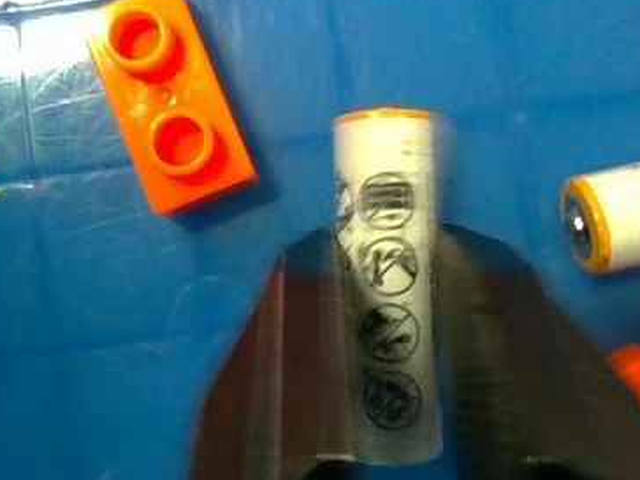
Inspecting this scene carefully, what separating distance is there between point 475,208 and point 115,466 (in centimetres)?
6.9

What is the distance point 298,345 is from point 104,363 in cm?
4.5

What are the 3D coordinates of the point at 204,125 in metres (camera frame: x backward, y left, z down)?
(-0.097, 0.016, -0.016)

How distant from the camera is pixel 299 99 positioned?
0.353ft

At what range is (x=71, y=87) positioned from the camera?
0.105 m

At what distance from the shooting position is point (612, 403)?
0.223 feet

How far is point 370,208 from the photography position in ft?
0.313

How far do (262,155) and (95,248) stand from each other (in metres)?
0.030

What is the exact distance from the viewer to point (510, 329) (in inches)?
2.96

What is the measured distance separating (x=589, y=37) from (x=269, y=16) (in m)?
0.050

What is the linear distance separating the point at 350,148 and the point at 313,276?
0.022 meters

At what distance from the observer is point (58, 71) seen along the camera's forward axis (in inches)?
4.14

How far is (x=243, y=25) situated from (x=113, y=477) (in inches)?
2.89

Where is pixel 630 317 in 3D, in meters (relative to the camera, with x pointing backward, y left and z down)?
(-0.110, -0.048, 0.012)

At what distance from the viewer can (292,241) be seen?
108 millimetres

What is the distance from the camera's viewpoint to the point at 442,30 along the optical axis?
0.108 metres

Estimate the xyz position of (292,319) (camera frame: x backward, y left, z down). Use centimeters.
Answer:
(-8.0, 0.3, 0.9)

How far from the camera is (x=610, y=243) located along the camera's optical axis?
0.101 m
